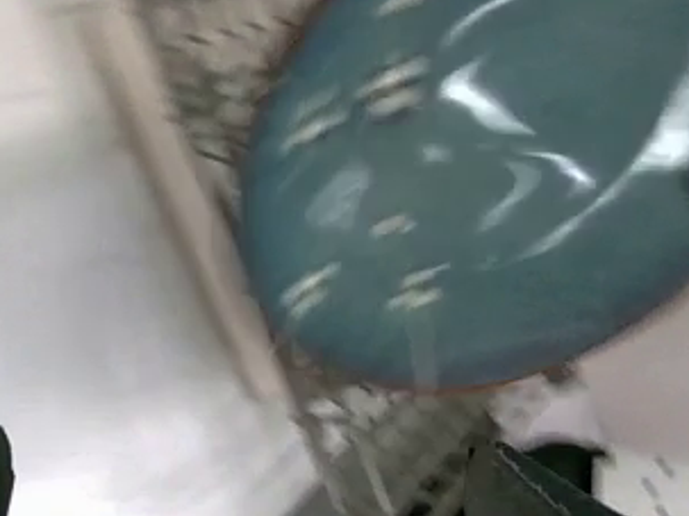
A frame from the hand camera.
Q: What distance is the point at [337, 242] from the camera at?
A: 309 mm
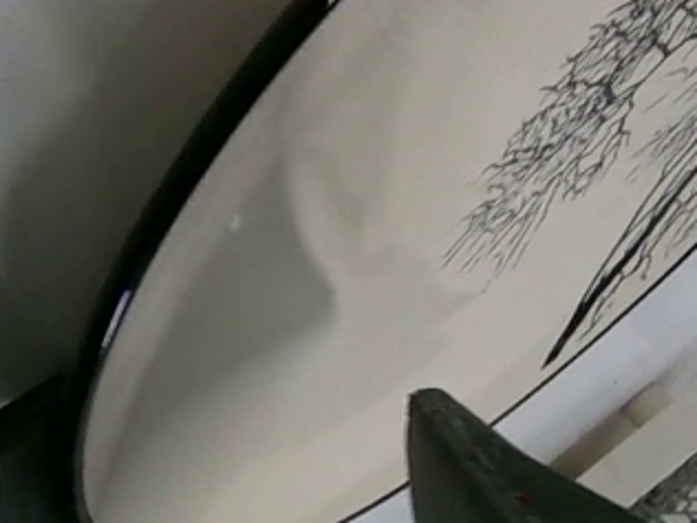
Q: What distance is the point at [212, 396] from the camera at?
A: 162 mm
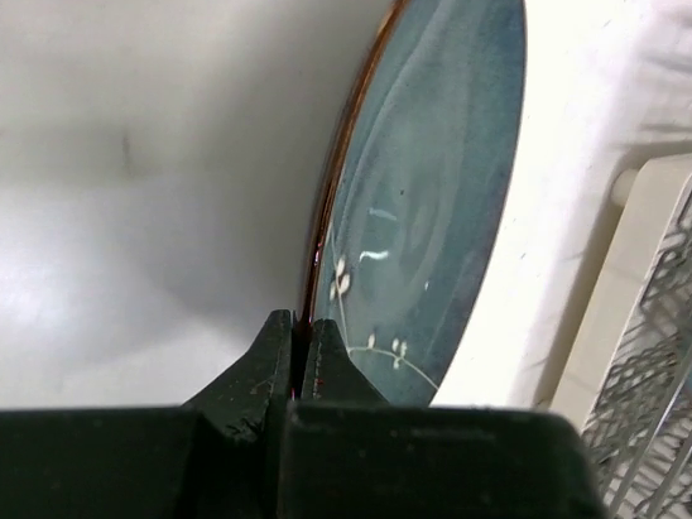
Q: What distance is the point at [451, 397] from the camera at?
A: 369 mm
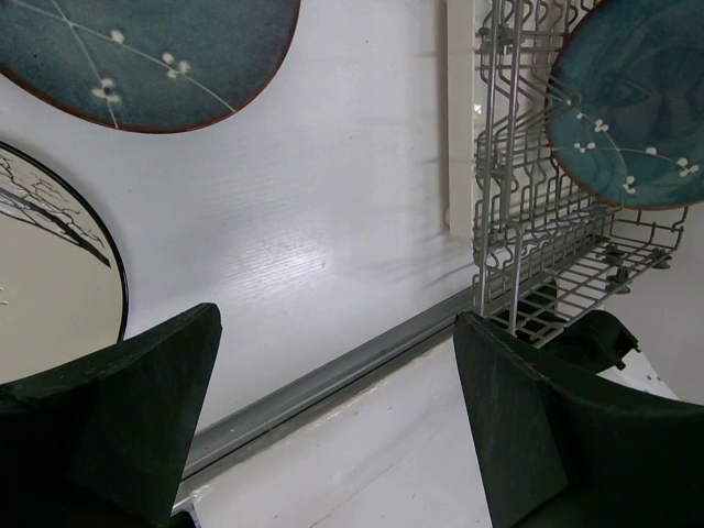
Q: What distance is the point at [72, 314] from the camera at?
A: 280 mm
